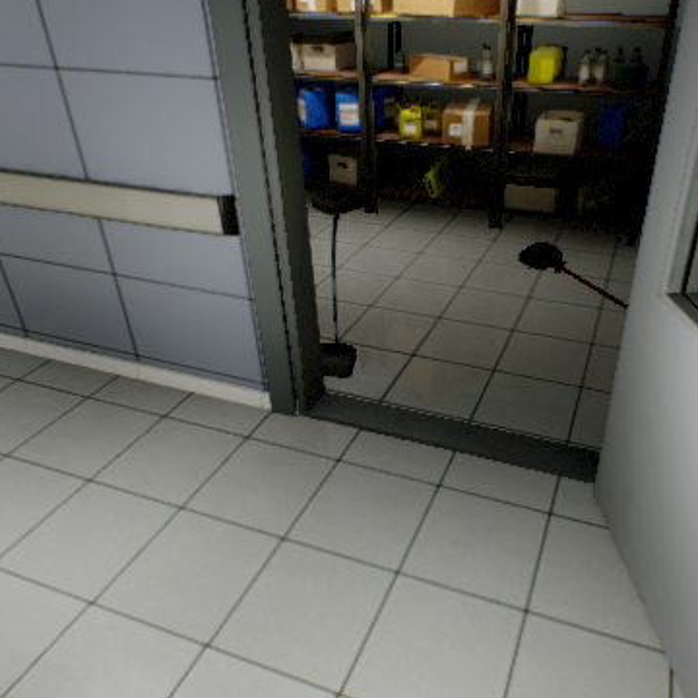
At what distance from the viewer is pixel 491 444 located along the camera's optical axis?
2934mm

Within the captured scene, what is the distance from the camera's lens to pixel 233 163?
2.68m

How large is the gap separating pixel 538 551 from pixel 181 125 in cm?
231

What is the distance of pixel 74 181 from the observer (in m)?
3.09

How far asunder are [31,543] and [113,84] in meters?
1.93

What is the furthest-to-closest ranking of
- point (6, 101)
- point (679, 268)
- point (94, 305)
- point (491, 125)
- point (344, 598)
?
1. point (491, 125)
2. point (94, 305)
3. point (6, 101)
4. point (344, 598)
5. point (679, 268)

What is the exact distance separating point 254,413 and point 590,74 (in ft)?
12.8

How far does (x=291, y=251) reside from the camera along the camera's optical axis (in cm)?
283

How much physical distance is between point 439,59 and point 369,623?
4.52m

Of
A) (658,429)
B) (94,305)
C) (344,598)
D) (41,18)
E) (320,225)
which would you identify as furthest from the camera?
(320,225)

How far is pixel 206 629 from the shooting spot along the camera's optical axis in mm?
2276

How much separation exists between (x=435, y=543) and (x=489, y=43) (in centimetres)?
466

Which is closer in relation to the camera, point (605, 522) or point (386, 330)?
point (605, 522)

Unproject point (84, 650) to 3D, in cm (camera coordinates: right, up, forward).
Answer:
(-88, -102, 226)

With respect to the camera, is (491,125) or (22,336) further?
(491,125)

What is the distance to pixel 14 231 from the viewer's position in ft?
11.7

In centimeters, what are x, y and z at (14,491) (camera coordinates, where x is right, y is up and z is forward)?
(-145, -63, 298)

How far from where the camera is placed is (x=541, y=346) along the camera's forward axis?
12.2 feet

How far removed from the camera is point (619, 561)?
2.33m

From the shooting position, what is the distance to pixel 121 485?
2952 mm

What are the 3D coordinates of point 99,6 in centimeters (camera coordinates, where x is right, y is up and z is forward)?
(-97, 137, 263)

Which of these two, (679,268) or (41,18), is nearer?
(679,268)

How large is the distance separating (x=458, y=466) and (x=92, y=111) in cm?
229
